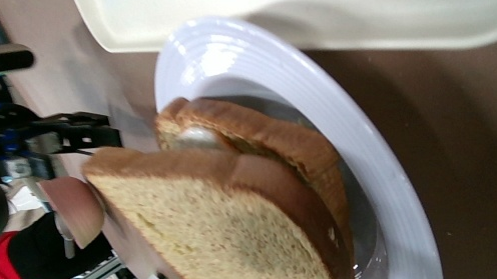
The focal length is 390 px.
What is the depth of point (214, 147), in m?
0.201
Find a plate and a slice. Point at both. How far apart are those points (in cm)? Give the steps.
Plate: at (214, 56), depth ~ 18.6 cm
Slice: at (231, 218), depth ~ 17.8 cm
Gap in the image plane ~ 7.8 cm
Depth gap = 18.6 - 17.8 = 0.8 cm
Distance = sqrt(gap in the image plane**2 + depth gap**2) = sqrt(7.8**2 + 0.8**2) = 7.8 cm
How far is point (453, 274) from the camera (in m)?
0.188
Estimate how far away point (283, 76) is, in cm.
15.7
